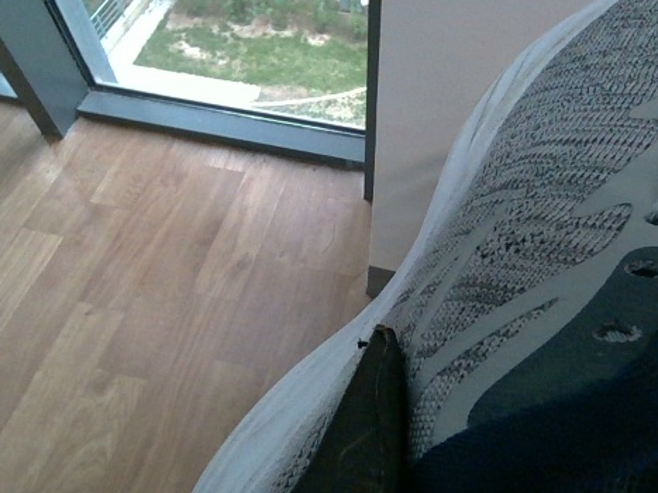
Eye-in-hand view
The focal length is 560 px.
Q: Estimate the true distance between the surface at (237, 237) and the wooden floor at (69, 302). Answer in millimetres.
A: About 341 mm, straight-line.
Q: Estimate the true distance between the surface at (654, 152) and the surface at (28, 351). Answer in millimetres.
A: About 1140 mm, straight-line.
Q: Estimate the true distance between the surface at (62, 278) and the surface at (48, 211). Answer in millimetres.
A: About 190 mm, straight-line.
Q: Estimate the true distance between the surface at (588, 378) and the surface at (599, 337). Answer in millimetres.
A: About 7 mm, straight-line.
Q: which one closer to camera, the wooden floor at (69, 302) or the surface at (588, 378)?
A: The surface at (588, 378) is closest.
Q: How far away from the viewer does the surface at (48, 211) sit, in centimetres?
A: It's 123.6 cm away.
